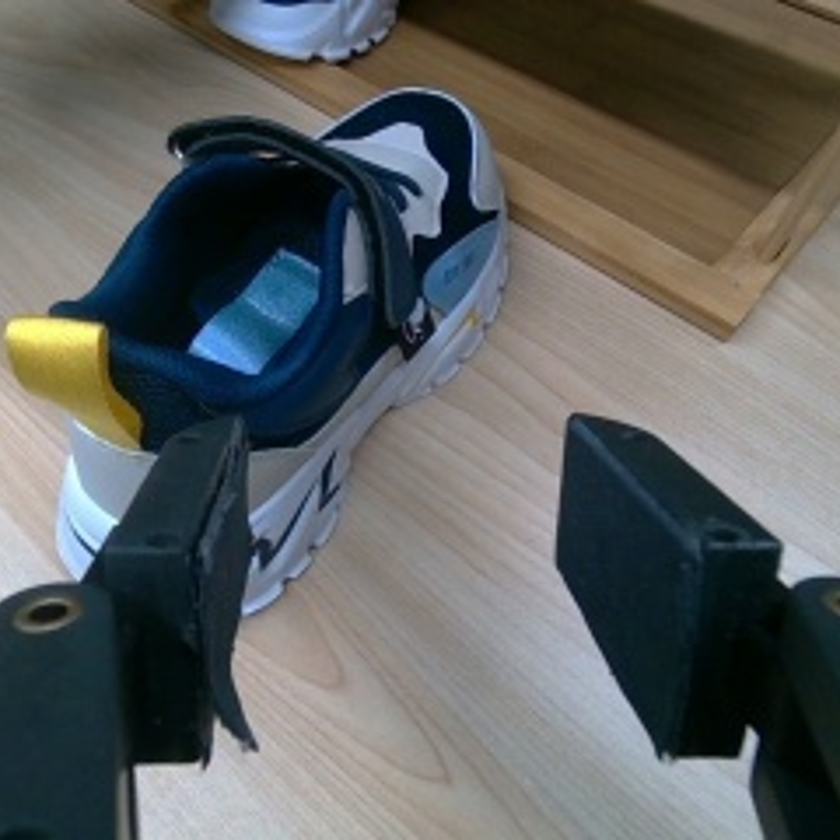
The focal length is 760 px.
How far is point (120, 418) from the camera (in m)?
0.170
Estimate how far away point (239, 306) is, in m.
0.228
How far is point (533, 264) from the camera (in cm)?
30.6
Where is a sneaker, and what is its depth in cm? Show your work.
Location: (274, 225)
Edge pixels: (65, 554), (453, 99)
Size in the image = √((453 − 65)² + (554 − 99)²) = 598 px
True size ≈ 21.1 cm
Distance from the camera = focal length × true size ÷ size in the image = 760 × 21.1 ÷ 598 = 26.8 cm
